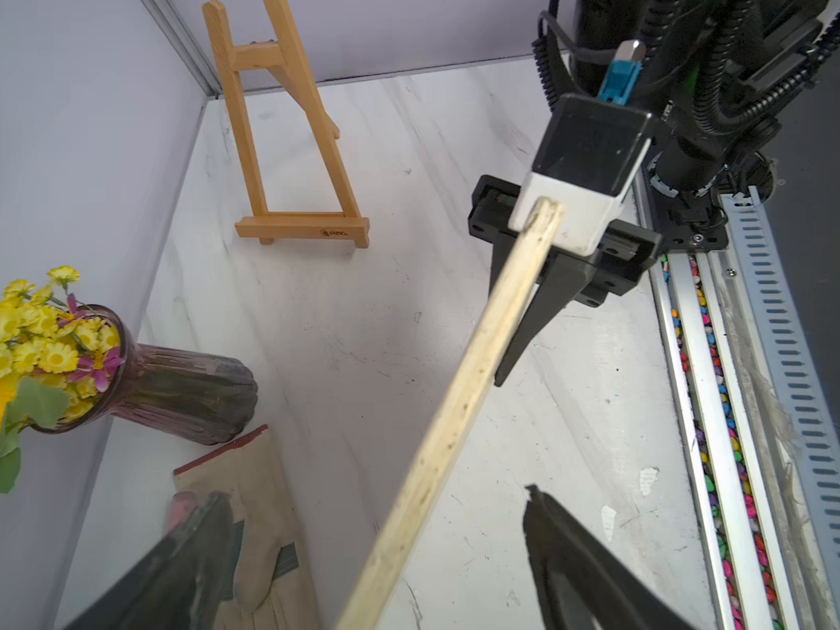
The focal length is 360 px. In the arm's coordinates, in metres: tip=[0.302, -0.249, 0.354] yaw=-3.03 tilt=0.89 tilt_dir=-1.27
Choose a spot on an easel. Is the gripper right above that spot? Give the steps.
Easel: pixel (281, 56)
Where the gripper would land: (388, 511)
Gap right in the image ≈ -0.135 m
Gap up in the image ≈ 0.385 m
Image right, in the arm's axes = (cos(yaw), sin(yaw)) = (cos(-3.03), sin(-3.03)) = (-0.994, -0.111)
Image up, in the arm's axes = (-sin(yaw), cos(yaw)) = (0.111, -0.994)
Move = gap right × image right + gap up × image up = -0.135 × (-0.994, -0.111) + 0.385 × (0.111, -0.994) = (0.177, -0.368) m
Target = tip + move = (0.302, -0.249) + (0.177, -0.368) = (0.479, -0.617) m
Length of the move = √(0.177² + (-0.368)²) = 0.408 m
Lined up (within 0.02 m)? 0.408 ≥ 0.02, so no
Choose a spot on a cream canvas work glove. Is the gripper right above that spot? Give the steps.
Cream canvas work glove: pixel (267, 602)
Where the gripper would land: (388, 511)
Gap right in the image ≈ -0.199 m
Gap up in the image ≈ -0.111 m
Image right, in the arm's axes = (cos(yaw), sin(yaw)) = (cos(-3.03), sin(-3.03)) = (-0.994, -0.111)
Image up, in the arm's axes = (-sin(yaw), cos(yaw)) = (0.111, -0.994)
Move = gap right × image right + gap up × image up = -0.199 × (-0.994, -0.111) + (-0.111) × (0.111, -0.994) = (0.185, 0.132) m
Target = tip + move = (0.302, -0.249) + (0.185, 0.132) = (0.487, -0.117) m
Length of the move = √(0.185² + 0.132²) = 0.227 m
Lined up (within 0.02 m)? 0.227 ≥ 0.02, so no
